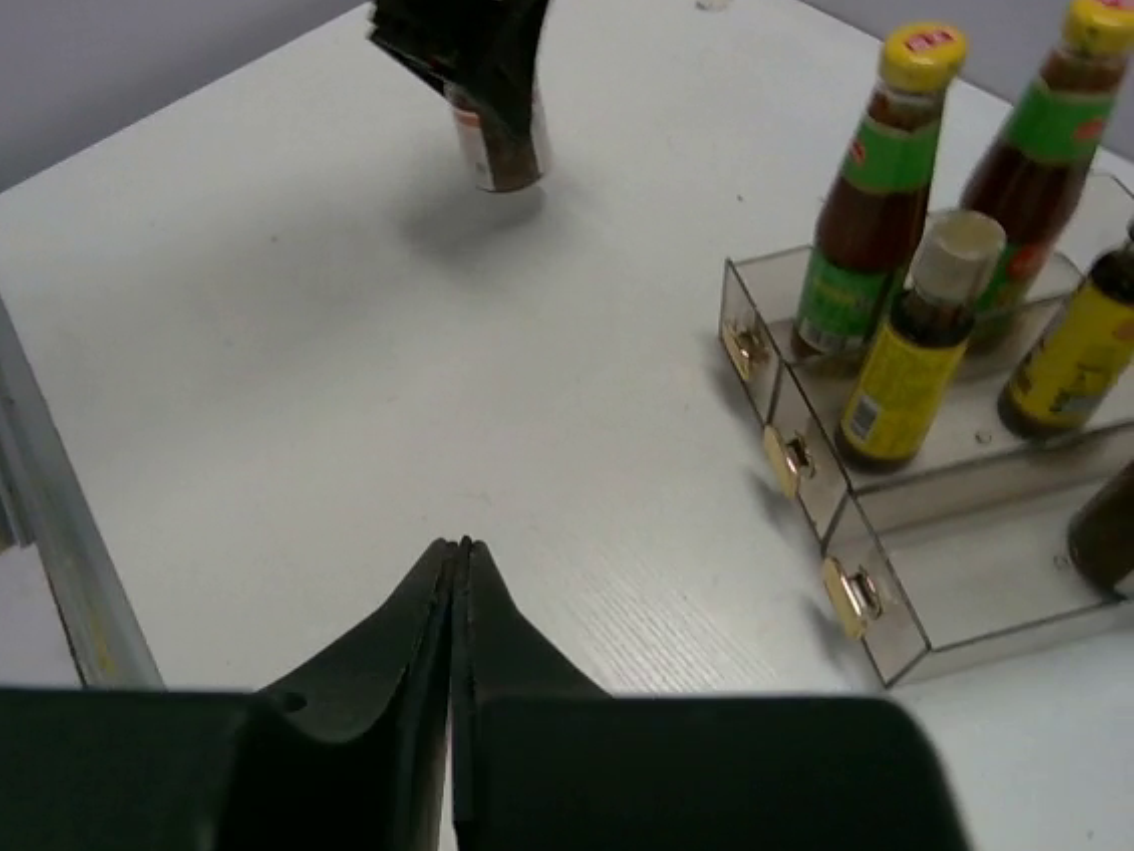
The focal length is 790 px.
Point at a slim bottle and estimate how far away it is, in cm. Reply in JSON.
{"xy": [874, 213], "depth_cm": 38.0}
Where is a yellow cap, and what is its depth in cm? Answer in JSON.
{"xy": [922, 57], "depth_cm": 32.3}
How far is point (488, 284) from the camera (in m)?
0.560
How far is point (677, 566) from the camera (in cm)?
42.9
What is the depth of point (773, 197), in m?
0.560
